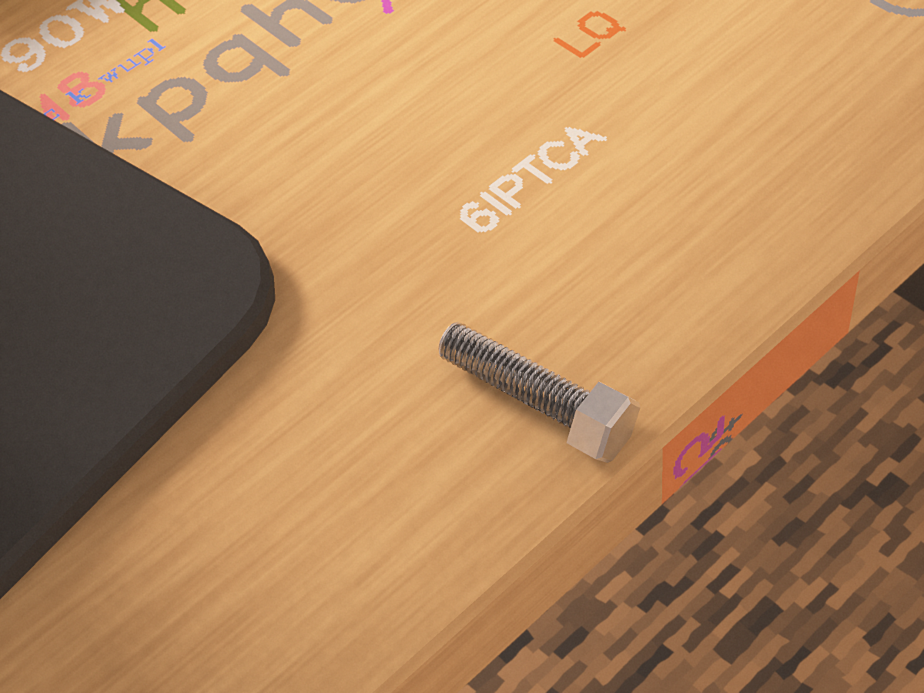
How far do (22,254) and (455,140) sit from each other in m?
0.119

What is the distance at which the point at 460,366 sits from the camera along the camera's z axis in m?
0.338

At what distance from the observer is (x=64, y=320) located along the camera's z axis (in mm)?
354

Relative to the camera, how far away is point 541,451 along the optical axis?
0.328 m

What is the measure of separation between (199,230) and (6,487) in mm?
83

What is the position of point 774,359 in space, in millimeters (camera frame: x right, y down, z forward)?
(76, 3, 346)

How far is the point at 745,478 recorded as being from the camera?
1.366 meters

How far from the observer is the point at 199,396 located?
1.130 feet

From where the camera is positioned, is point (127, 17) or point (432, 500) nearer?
point (432, 500)

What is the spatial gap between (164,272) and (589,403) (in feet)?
0.383

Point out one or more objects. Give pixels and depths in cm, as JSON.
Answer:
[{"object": "bolt", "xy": [546, 392], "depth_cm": 32.4}]

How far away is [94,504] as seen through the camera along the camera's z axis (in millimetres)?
330

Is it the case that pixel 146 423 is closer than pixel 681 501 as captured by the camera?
Yes

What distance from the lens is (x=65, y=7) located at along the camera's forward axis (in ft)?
1.451

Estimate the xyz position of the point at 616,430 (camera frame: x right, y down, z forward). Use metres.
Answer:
(0.034, 0.019, 0.316)

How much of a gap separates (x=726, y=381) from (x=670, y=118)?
8.7 centimetres

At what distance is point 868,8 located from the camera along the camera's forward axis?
0.404 m

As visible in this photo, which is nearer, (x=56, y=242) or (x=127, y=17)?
(x=56, y=242)
